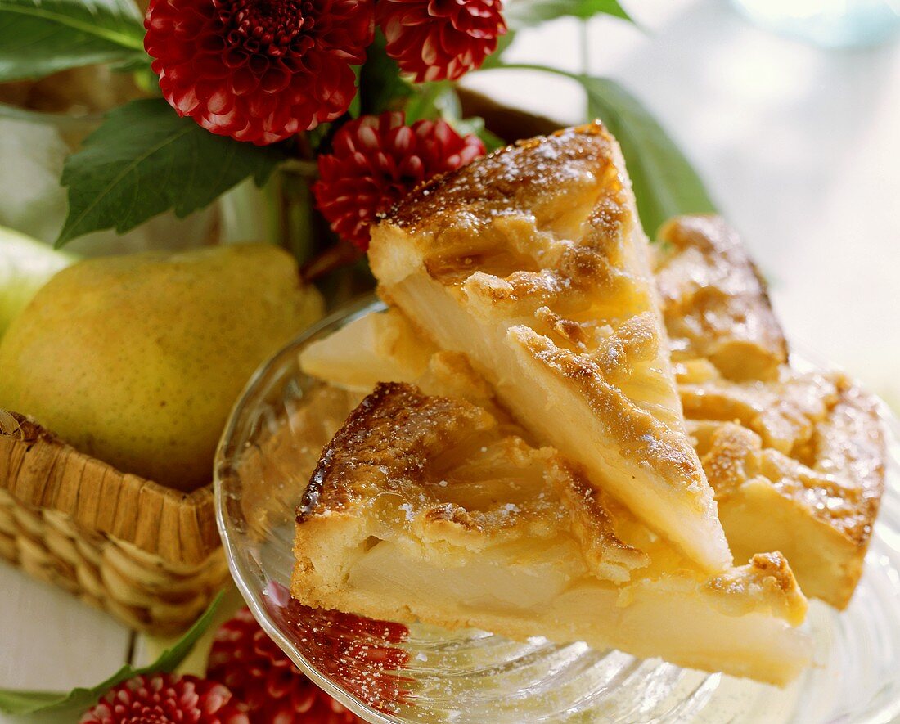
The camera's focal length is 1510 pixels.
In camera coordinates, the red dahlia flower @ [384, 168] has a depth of 44.4 cm.
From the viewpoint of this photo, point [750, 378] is 45.0 cm away.
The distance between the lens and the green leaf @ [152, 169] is 45.0 cm.
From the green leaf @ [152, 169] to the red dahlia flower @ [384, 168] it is 7.0 cm.
